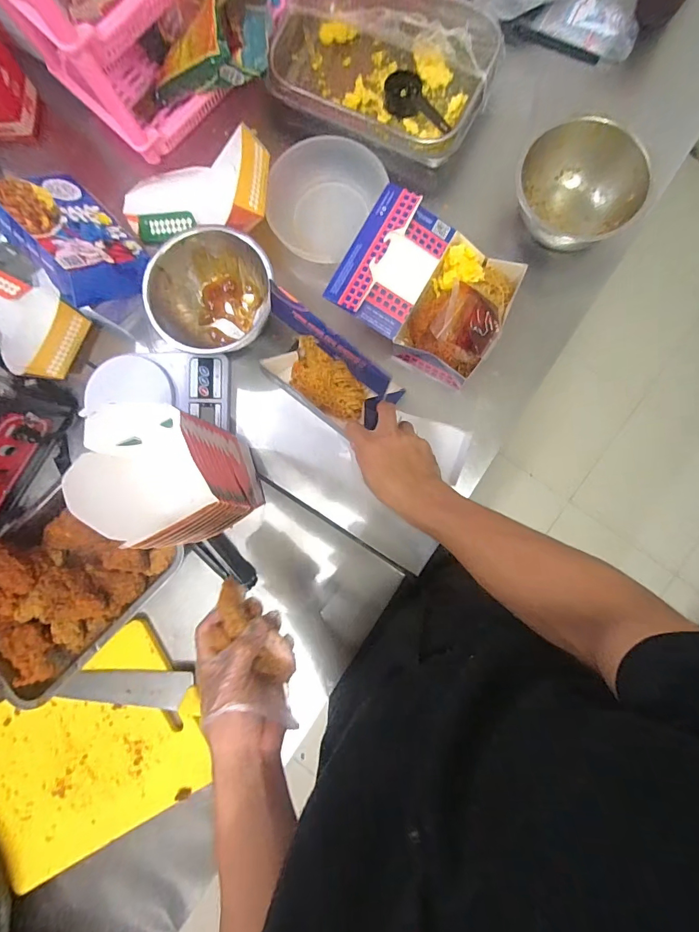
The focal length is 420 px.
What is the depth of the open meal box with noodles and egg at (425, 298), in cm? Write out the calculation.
Endpoints: (353, 239), (499, 336)
Real size ≈ 23.7 cm
Size in pixels = √((499 − 353)² + (336 − 239)²) = 175 px
Distance = focal length × real size ÷ size in pixels = 420 × 23.7 ÷ 175 = 56.9 cm
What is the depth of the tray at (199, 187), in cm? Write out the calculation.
Endpoints: (132, 232), (270, 154)
Real size ≈ 22.4 cm
Size in pixels = √((270 − 132)² + (232 − 154)²) = 159 px
Distance = focal length × real size ÷ size in pixels = 420 × 22.4 ÷ 159 = 59.2 cm
